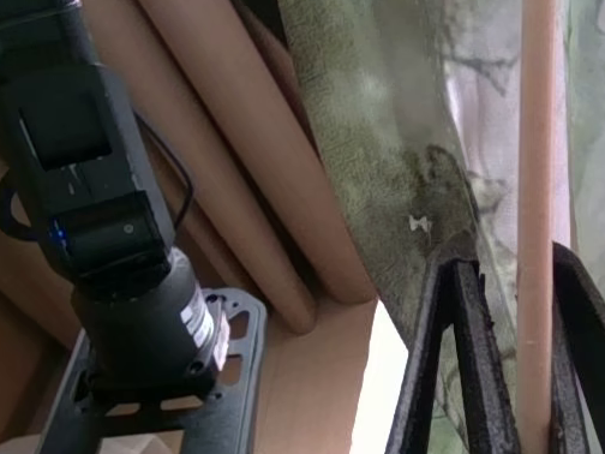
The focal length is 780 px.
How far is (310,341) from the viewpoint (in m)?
1.668

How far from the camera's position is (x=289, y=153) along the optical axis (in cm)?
142.9

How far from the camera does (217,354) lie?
62.1 cm

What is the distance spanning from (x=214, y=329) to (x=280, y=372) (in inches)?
40.73

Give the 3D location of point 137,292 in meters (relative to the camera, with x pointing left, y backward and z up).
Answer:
(0.111, -0.559, -0.046)

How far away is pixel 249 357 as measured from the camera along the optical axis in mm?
624

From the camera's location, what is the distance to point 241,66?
1.325 meters

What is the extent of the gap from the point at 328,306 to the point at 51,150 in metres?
1.255

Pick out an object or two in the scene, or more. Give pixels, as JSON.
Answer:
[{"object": "wire", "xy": [538, 91]}]

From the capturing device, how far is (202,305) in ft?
2.006

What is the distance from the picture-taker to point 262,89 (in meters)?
1.358

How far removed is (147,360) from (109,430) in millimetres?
57

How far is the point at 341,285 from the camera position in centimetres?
162.5

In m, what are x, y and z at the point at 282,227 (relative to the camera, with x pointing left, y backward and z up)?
(0.033, -1.575, -0.003)
